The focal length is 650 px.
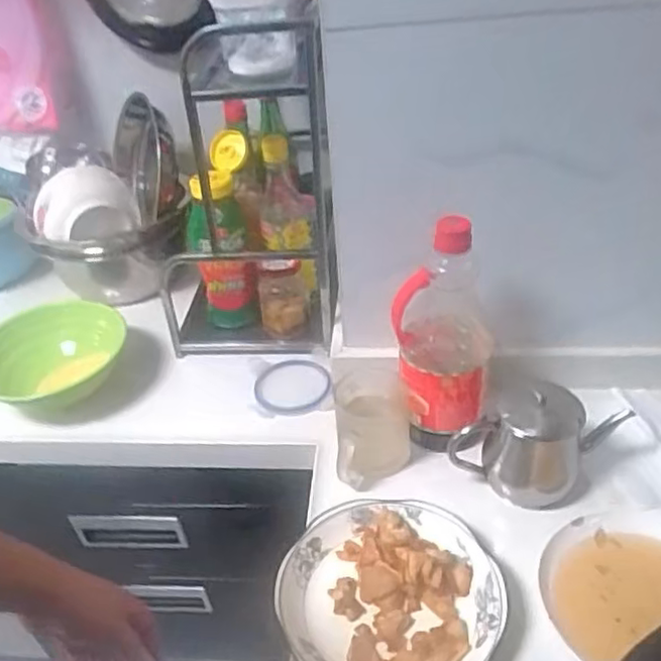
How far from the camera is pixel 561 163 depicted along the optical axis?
67.2 centimetres

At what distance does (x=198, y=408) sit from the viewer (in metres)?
0.817

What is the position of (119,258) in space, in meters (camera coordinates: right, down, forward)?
(-0.308, -0.103, 0.941)

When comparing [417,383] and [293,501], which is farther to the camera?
[293,501]

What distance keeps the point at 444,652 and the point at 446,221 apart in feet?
1.241

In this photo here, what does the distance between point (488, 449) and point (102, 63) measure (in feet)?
3.141

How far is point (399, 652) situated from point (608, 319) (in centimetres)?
47.5

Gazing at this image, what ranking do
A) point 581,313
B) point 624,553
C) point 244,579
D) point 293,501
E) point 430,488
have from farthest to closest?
point 244,579
point 293,501
point 581,313
point 430,488
point 624,553

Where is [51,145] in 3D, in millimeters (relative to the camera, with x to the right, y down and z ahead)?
(-448, -295, 1046)

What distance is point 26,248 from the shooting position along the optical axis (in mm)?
953

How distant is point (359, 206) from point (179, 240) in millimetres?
321

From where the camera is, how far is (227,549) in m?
0.982

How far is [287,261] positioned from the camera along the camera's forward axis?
0.810 m

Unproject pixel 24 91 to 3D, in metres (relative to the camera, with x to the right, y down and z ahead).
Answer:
(-0.480, -0.373, 1.026)

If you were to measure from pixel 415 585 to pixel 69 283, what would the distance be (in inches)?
27.59

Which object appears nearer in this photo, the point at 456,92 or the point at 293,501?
the point at 456,92

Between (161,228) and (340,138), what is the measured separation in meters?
0.343

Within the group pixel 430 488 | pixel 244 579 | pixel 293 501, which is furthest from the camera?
pixel 244 579

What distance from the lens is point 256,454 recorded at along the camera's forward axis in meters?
0.773

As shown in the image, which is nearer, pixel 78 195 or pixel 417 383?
pixel 417 383

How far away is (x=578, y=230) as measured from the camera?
2.414 feet

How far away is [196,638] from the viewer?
1.165 meters

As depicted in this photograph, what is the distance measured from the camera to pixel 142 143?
39.18 inches
